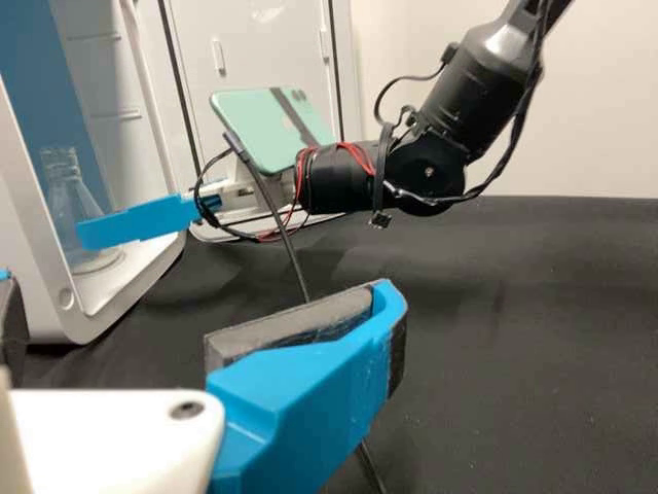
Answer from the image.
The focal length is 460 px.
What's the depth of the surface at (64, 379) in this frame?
0.397 m

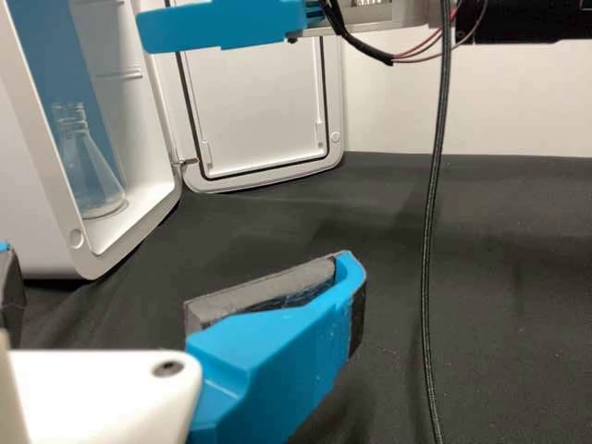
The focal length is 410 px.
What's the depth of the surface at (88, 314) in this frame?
0.391 m

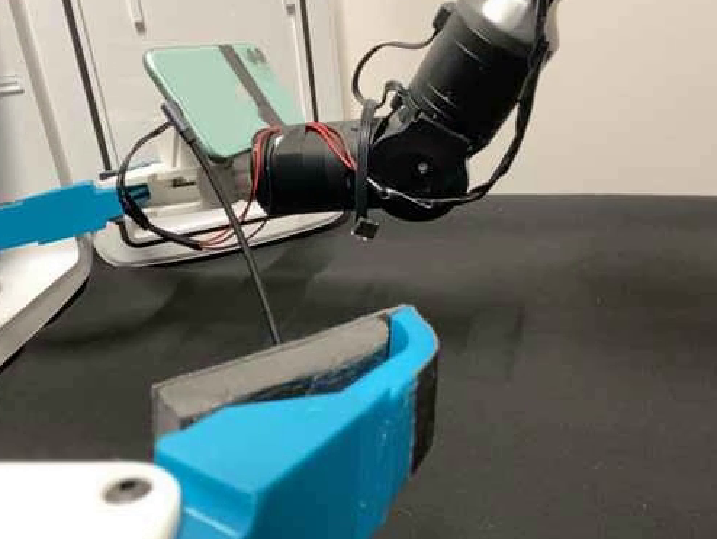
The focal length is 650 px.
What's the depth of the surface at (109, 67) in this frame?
0.592 m

